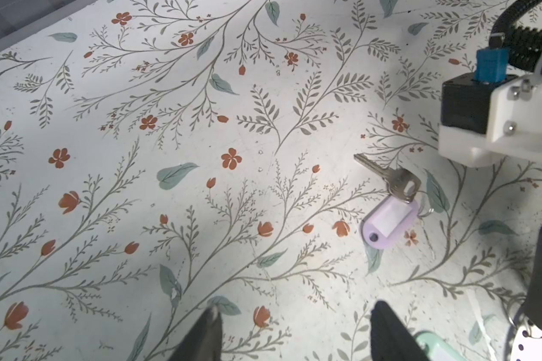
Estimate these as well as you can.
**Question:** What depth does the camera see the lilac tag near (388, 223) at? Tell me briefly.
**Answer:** In camera coordinates, the lilac tag near (388, 223) has a depth of 209 mm.

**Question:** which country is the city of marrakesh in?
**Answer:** morocco

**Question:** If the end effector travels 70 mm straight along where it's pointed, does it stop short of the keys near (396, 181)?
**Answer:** yes

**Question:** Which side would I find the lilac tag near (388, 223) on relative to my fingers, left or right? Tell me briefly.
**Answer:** In this image, the lilac tag near (388, 223) sits on the gripper's right.

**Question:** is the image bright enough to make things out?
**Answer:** yes, it's well lit, though the gripper fingers up close are blurry.

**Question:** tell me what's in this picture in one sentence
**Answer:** a key with a lilac tag lies on a white surface with a leafy floral pattern, with part of a green tag at the bottom, some robot hardware on the right and dark gripper fingers at the bottom edge.

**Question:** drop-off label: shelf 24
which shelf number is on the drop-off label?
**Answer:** shelf 24

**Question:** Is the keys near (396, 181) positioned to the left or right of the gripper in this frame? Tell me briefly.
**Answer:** Measured against the claw, the keys near (396, 181) lies right.

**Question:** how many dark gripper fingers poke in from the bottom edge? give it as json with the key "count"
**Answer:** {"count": 2}

